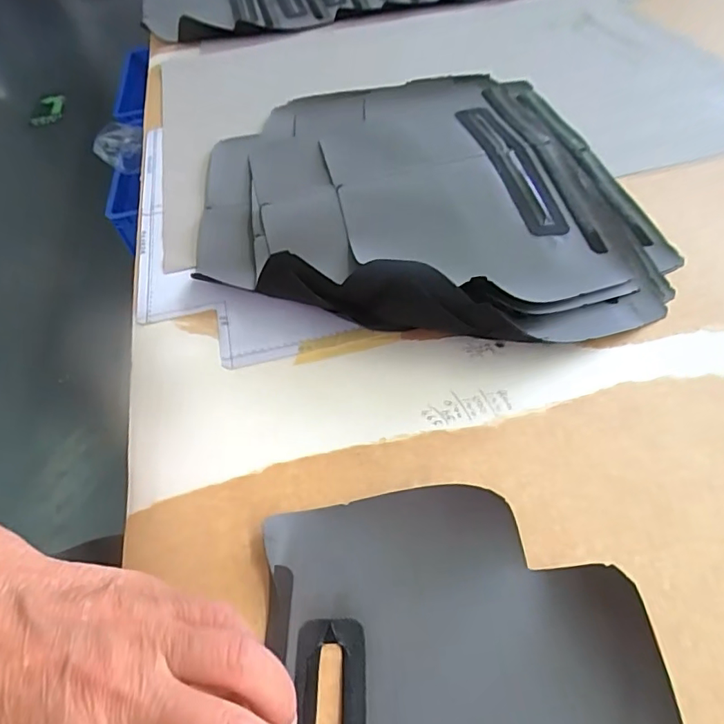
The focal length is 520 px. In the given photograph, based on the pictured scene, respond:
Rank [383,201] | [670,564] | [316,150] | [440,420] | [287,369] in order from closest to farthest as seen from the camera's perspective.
[670,564] < [440,420] < [287,369] < [383,201] < [316,150]

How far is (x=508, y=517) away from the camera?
24.2cm

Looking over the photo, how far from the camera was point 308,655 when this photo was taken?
0.228m

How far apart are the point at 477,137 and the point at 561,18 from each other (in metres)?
0.396

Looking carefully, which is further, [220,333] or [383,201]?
[383,201]

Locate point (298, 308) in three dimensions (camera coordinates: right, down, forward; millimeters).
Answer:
(-42, -36, 352)

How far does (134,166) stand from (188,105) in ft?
3.095

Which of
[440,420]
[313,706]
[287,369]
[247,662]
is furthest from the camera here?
[287,369]

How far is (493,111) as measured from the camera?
1.476 feet

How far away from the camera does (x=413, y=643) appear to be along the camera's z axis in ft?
0.739

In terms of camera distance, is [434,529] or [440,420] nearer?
[434,529]

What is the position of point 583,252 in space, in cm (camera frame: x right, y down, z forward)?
(14.7, -7.3, 34.9)

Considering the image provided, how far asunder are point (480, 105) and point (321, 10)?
35.6cm

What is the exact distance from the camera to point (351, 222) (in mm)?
381

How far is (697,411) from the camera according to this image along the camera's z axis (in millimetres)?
284

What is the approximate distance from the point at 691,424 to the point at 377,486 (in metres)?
0.171

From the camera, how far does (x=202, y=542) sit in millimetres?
260

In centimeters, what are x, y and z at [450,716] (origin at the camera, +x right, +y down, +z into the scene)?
(3.5, 14.1, 20.9)

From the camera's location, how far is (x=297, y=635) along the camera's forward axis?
0.232 m

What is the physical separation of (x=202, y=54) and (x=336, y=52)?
0.161 meters

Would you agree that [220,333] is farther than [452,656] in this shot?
Yes

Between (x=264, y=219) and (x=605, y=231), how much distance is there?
0.246 m

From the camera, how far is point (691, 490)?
0.260 metres
